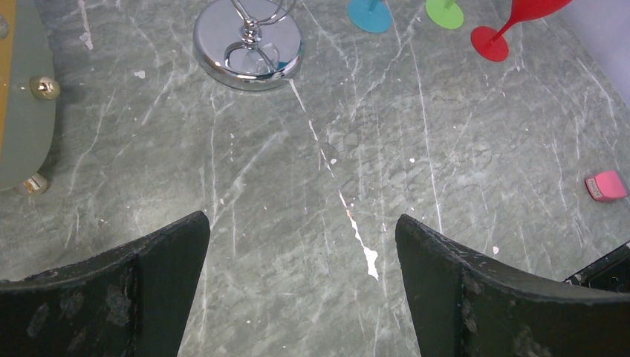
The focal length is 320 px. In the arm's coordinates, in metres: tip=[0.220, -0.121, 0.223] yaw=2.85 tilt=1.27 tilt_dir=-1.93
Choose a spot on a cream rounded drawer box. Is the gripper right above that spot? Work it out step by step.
Cream rounded drawer box: at (29, 87)
Going straight down, the gripper lands at: (261, 268)
Error right in the picture ≈ -0.226 m
Error up in the picture ≈ 0.142 m
Picture right, in the arm's axes = (cos(yaw), sin(yaw)) = (cos(2.85), sin(2.85)) = (-0.958, 0.287)
Picture up, in the arm's axes = (-sin(yaw), cos(yaw)) = (-0.287, -0.958)
Move = error right * picture right + error up * picture up = -0.226 * (-0.958, 0.287) + 0.142 * (-0.287, -0.958) = (0.176, -0.201) m
Goal = tip + move = (0.220, -0.121) + (0.176, -0.201) = (0.396, -0.322) m
Distance to move = sqrt(0.176^2 + (-0.201)^2) = 0.267 m
Lined up (within 0.02 m)? 0.267 >= 0.02, so no
